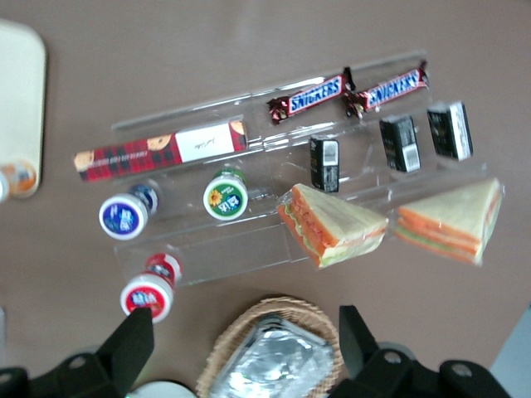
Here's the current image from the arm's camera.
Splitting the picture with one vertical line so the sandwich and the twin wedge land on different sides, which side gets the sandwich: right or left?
right
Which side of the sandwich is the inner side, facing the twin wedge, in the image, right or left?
left
